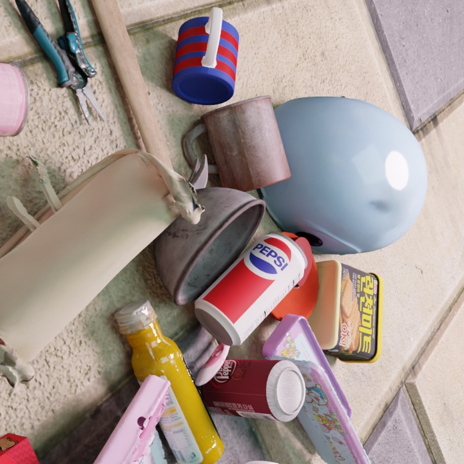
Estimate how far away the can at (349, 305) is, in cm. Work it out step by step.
Endpoints: (345, 264), (345, 362)
Physical span: about 13.9 cm
Span in pixels = 362 - 264 = 98 px
Focal length: about 590 px
Distance from the camera = focal length * physical span / span in pixels = 590 * 13.9 / 98 = 83.7 cm
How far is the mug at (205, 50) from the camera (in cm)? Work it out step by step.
Endpoints: (215, 7), (205, 105)
Physical span: about 11.6 cm
Span in pixels = sqrt((215 - 205)^2 + (105 - 7)^2) = 99 px
Distance from the camera = focal length * physical span / span in pixels = 590 * 11.6 / 99 = 69.1 cm
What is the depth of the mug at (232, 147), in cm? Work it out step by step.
Endpoints: (185, 160), (280, 132)
Physical span: about 12.1 cm
Span in pixels = sqrt((280 - 185)^2 + (160 - 132)^2) = 99 px
Distance from the camera = focal length * physical span / span in pixels = 590 * 12.1 / 99 = 72.1 cm
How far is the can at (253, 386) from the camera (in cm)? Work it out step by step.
Endpoints: (201, 386), (305, 397)
Physical span: about 11.6 cm
Span in pixels = sqrt((305 - 201)^2 + (397 - 386)^2) = 105 px
Distance from the camera = focal length * physical span / span in pixels = 590 * 11.6 / 105 = 65.2 cm
